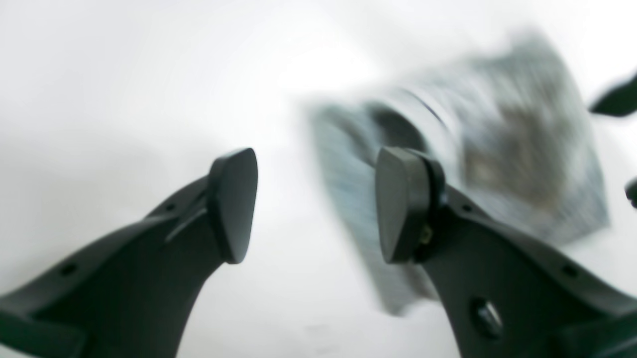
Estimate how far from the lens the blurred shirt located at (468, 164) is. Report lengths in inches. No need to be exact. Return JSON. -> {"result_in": 9}
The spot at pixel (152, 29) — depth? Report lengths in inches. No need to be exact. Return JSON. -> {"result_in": 8}
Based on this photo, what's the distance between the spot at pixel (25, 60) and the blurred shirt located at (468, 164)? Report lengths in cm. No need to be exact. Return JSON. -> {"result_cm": 33}
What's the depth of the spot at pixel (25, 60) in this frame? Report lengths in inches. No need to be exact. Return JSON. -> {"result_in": 7}
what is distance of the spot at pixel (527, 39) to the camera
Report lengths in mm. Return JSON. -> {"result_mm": 238}
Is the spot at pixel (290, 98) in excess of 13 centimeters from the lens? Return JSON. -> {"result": true}
